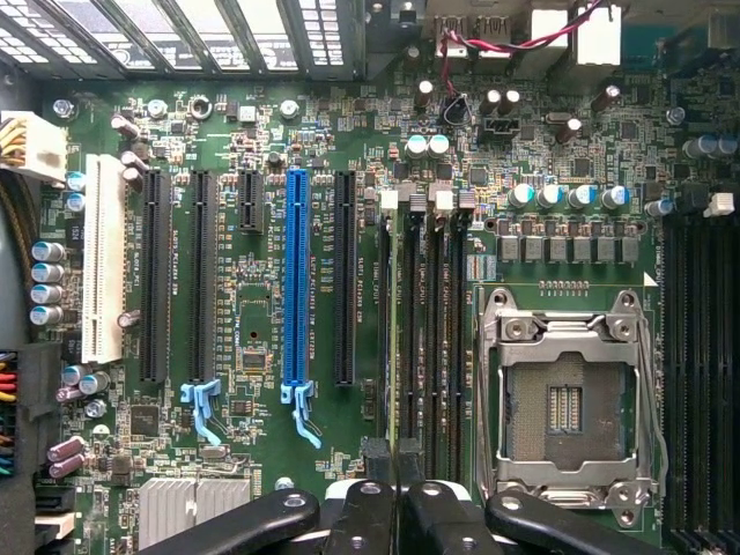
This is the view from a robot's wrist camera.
[INFO] the spot at pixel column 279, row 487 depth estimate: 20 cm.
[INFO] the spot at pixel column 215, row 400 / the spot at pixel column 460, row 437 distance: 11 cm.
[INFO] the spot at pixel column 466, row 302 z-depth: 20 cm.
[INFO] range to the spot at pixel column 154, row 472: 20 cm.
[INFO] dist the spot at pixel column 236, row 285 to the spot at pixel column 279, row 487: 9 cm.
